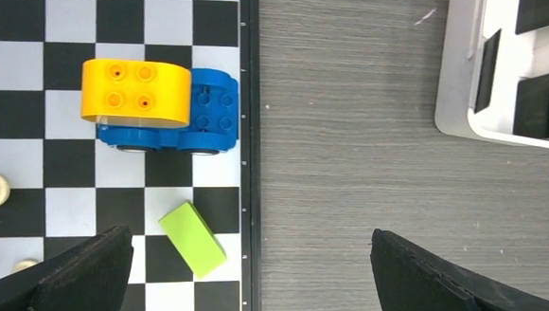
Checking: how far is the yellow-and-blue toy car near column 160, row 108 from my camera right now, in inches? 9.2
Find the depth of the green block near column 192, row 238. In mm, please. 279
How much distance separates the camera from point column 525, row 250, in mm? 364
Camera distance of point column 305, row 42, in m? 0.348
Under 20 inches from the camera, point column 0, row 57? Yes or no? yes
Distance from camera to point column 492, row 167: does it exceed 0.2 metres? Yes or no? yes
